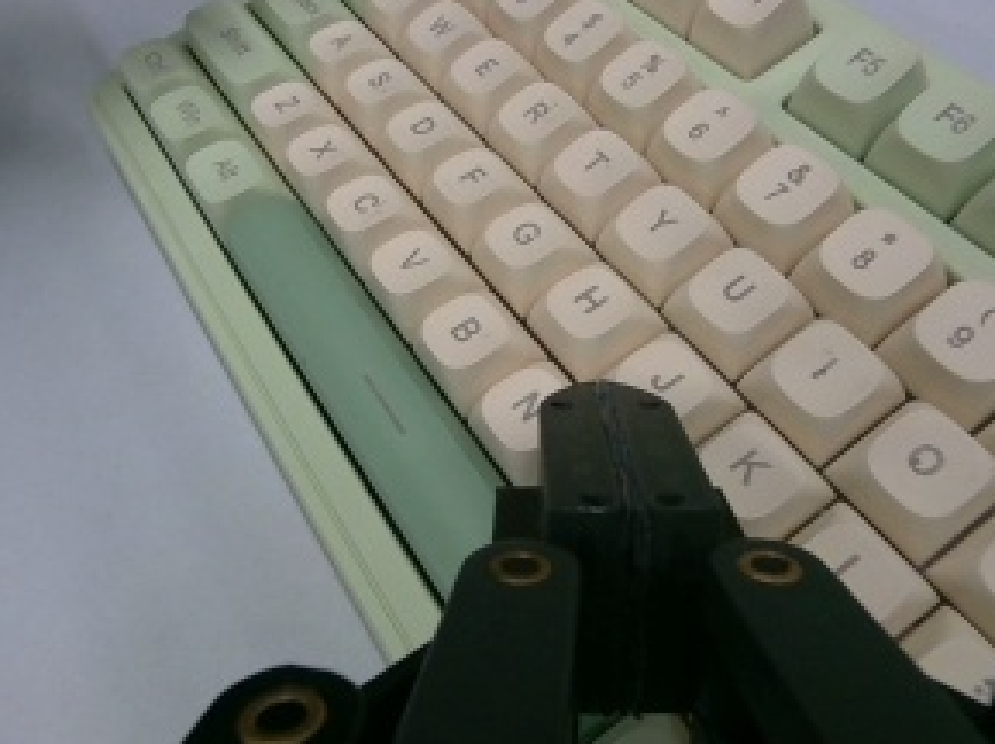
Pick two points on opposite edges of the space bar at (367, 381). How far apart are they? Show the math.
Real size ~ 1.7 cm
Opposite edges: (325, 410), (411, 352)
Apparent size = sqrt((411 - 325)**2 + (410 - 352)**2) = 104 px
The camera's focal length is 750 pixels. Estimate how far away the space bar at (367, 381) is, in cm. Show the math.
Depth = focal length * real size / apparent size = 750 * 1.7 / 104 = 12.3 cm
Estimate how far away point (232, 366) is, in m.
0.141
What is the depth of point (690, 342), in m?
0.124
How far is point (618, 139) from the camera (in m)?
0.140
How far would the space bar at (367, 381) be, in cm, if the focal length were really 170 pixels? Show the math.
Depth = focal length * real size / apparent size = 170 * 1.7 / 104 = 2.8 cm
